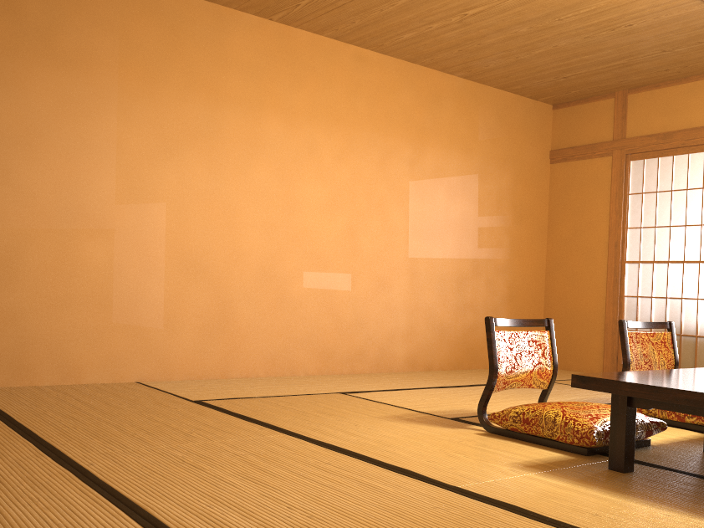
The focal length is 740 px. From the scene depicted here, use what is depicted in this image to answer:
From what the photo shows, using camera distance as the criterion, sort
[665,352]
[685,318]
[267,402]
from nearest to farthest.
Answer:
[267,402]
[665,352]
[685,318]

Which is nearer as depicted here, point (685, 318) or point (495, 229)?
point (495, 229)

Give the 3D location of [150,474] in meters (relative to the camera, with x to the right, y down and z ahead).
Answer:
(-0.67, 0.70, 2.46)

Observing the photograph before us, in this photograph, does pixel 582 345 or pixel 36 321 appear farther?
pixel 582 345

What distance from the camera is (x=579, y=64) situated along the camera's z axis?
5.83 m

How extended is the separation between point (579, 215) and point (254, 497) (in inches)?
207

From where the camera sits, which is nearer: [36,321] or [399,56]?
[36,321]

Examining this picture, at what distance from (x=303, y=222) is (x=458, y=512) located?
11.4 ft

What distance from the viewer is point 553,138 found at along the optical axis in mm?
7067

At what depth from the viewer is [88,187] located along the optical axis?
449cm

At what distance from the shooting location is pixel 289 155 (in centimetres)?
534

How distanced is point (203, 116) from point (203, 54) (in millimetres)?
405

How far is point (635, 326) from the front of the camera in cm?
428

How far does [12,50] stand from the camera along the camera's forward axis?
4.25 metres

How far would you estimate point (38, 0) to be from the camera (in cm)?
433

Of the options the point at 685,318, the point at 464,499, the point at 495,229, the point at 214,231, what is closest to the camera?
the point at 464,499

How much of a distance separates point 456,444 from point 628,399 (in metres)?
0.75

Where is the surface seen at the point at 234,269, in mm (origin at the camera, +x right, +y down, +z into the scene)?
(-801, 35, 5074)

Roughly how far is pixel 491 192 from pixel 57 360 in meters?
3.89

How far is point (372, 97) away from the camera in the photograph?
5.79m

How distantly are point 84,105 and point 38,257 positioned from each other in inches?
37.2

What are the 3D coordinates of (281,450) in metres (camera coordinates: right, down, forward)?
(-0.28, 0.73, 2.89)

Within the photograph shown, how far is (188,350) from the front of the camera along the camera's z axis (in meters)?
4.87
